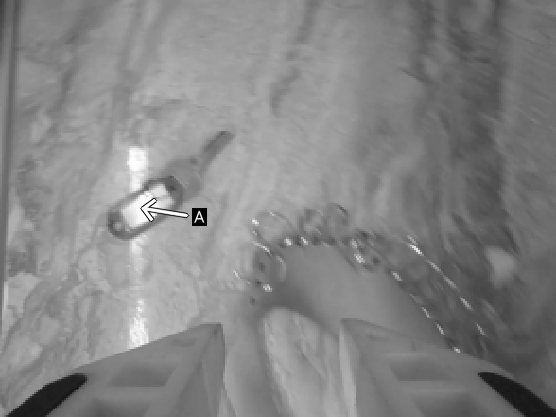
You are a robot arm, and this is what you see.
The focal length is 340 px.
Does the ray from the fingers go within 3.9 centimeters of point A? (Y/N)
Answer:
N
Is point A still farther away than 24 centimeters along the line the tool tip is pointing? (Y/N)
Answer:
N
